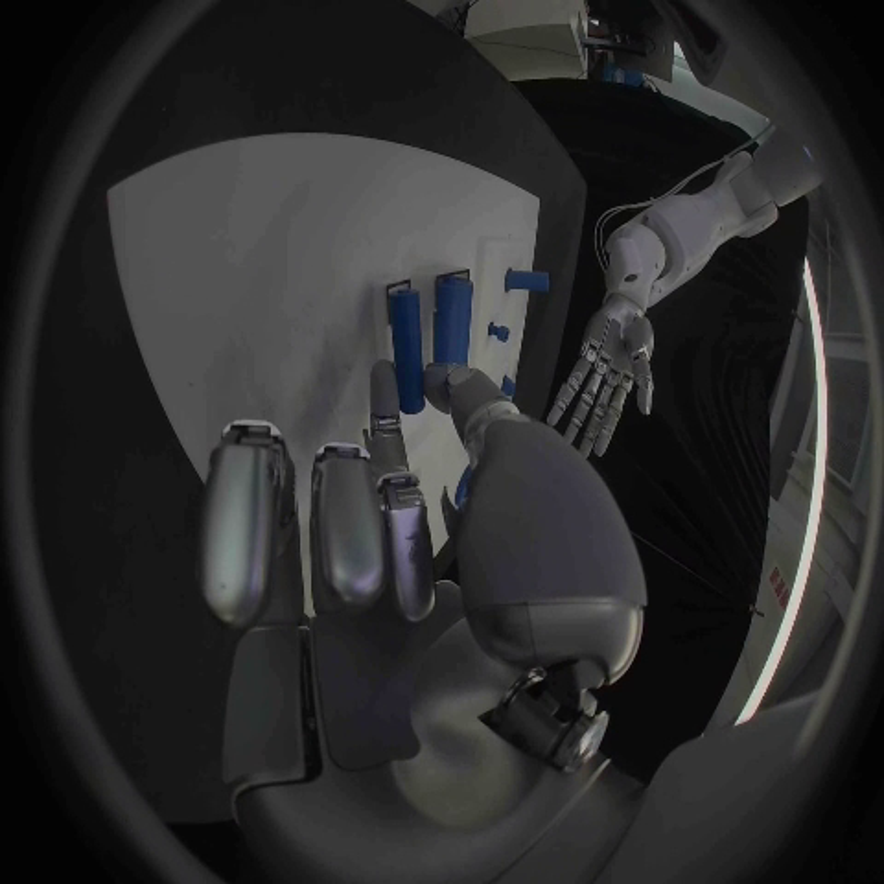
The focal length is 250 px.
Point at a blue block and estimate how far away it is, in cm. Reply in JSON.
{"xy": [455, 314], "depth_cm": 15.3}
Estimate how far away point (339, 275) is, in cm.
11.0
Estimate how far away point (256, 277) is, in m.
0.08
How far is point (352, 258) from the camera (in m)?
0.11
